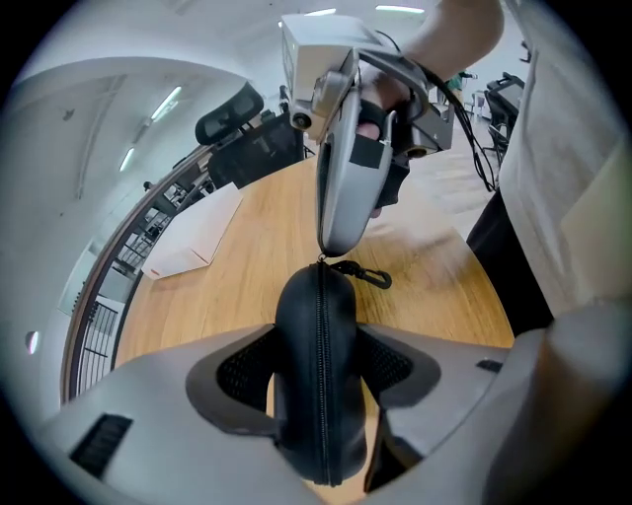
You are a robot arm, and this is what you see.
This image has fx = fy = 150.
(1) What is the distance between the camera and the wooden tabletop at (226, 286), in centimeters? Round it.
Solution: 22 cm
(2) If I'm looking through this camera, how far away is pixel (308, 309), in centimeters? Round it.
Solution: 9 cm
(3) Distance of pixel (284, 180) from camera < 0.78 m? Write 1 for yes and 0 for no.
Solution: 1
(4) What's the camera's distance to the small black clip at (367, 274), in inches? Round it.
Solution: 6 in
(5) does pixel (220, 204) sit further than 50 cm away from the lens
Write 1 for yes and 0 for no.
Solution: 0
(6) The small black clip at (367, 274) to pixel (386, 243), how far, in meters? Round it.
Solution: 0.05 m
